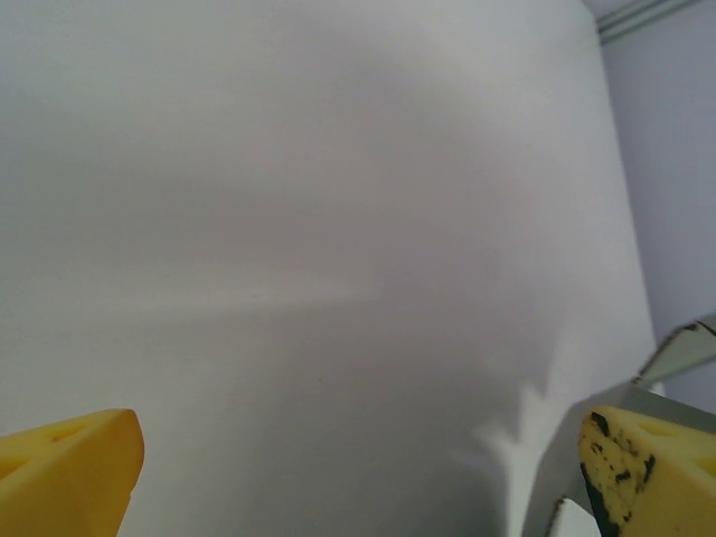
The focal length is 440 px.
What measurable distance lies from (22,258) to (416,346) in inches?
6.96

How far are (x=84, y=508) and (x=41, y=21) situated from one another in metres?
0.14

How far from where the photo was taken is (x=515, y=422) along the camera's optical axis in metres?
0.30

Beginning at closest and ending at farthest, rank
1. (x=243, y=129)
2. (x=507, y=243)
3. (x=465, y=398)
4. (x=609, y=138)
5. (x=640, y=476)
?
(x=640, y=476) → (x=243, y=129) → (x=465, y=398) → (x=507, y=243) → (x=609, y=138)

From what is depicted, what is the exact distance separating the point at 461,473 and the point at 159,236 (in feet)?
0.68

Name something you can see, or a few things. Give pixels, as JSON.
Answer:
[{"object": "card", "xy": [685, 351]}]

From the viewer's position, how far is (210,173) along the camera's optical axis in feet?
0.54

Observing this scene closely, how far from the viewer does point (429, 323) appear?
0.25m

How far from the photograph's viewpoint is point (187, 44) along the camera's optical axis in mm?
165

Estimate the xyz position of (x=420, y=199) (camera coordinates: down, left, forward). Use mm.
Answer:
(-41, -39, 261)

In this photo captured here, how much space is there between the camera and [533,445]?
12.47 inches

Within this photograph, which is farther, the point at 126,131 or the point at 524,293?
the point at 524,293

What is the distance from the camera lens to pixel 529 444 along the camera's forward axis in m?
0.31

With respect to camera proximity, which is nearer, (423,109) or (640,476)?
(640,476)

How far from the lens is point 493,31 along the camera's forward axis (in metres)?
0.39

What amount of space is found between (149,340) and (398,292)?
0.426 feet

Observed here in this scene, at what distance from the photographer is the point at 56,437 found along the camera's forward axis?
7.7 centimetres

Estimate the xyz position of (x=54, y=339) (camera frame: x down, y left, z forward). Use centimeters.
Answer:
(2.0, 8.3, 12.1)
